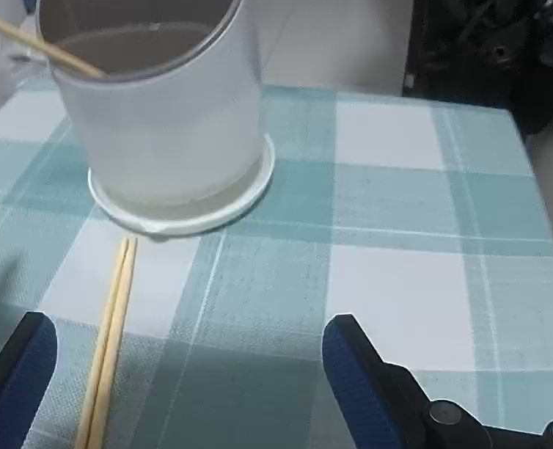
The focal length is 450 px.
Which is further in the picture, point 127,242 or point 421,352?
point 127,242

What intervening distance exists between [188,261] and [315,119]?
15.0cm

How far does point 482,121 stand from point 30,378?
1.103 ft

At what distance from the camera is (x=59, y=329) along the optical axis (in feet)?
0.656

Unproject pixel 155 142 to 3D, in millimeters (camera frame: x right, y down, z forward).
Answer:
(-54, -37, 197)

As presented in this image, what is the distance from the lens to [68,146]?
302 millimetres

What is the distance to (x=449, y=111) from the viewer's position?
1.070ft

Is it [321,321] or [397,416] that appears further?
[321,321]

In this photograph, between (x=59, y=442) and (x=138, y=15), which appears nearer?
(x=59, y=442)

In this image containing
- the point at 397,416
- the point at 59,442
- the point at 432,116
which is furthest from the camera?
the point at 432,116

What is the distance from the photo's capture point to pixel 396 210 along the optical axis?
0.257 meters

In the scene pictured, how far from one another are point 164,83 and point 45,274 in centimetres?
12.8

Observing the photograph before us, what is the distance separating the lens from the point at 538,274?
0.221 m

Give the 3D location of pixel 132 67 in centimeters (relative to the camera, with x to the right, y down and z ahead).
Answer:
(-6.0, -6.7, 17.8)

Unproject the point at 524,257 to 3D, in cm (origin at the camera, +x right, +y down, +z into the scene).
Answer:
(14.2, 2.0, 23.0)

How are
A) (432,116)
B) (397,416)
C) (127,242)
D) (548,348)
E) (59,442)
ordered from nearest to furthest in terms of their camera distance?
(397,416) → (59,442) → (548,348) → (127,242) → (432,116)

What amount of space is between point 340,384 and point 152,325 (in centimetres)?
12.8

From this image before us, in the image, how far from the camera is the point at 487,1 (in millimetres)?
373

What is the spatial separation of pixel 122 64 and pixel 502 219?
225 millimetres

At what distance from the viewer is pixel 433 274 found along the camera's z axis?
0.225m

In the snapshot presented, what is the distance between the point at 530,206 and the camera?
0.839 ft

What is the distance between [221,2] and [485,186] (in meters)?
0.194

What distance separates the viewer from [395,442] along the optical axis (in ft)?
0.239
